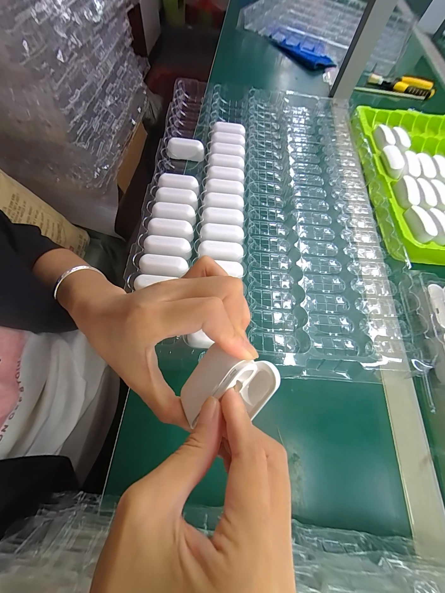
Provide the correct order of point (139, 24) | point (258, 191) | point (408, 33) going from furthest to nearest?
point (139, 24) > point (408, 33) > point (258, 191)

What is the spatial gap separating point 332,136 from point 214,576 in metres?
0.637

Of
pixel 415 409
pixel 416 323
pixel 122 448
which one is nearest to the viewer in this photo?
pixel 122 448

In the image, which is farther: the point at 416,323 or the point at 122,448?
the point at 416,323

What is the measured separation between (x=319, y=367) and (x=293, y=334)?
1.92 inches

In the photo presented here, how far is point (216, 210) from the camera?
1.114 ft

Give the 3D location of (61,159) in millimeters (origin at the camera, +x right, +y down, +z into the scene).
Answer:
(-528, -451, 745)

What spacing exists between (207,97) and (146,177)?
3.651 ft

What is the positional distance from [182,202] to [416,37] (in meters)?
1.014

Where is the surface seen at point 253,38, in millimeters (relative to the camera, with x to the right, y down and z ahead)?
(96, -789, 696)

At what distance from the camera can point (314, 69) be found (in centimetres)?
61.8

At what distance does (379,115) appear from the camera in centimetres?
50.5

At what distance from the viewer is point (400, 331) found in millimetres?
303

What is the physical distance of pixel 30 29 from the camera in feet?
1.521

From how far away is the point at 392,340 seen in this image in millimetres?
296

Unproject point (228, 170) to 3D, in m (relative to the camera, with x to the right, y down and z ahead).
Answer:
(0.010, -0.211, 0.379)

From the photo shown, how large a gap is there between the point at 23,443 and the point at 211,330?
0.248m

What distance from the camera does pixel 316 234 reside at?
364mm

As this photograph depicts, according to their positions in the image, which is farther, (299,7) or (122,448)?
(299,7)

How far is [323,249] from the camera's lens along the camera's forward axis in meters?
0.355

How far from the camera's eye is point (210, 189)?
0.361 meters

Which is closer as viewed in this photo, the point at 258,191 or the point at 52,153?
the point at 258,191

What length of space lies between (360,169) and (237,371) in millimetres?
483
